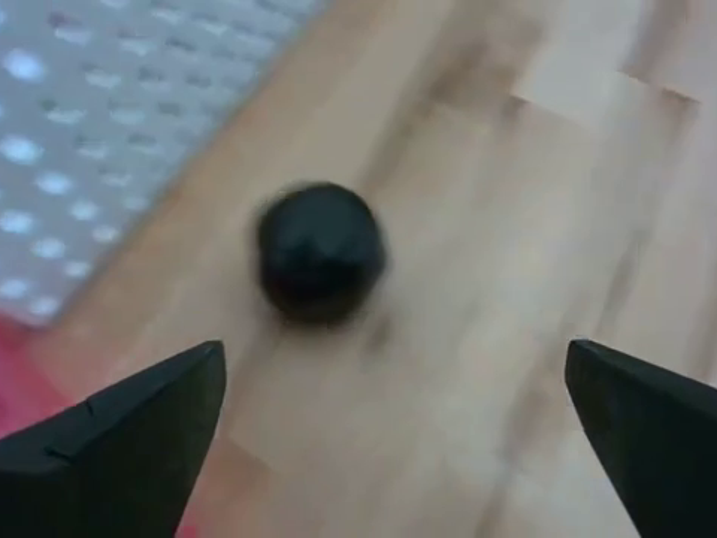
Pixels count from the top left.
### Left/right offset of the dark round fruit with respect to the end effector?
Left 22 millimetres.

### What depth would a depth sensor at the camera report for the white perforated basket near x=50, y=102?
Around 167 millimetres.

### Tell me the sideways offset of the white perforated basket relative to the end effector.
Left 117 millimetres.

### Let me know the depth of the dark round fruit.
Around 180 millimetres.

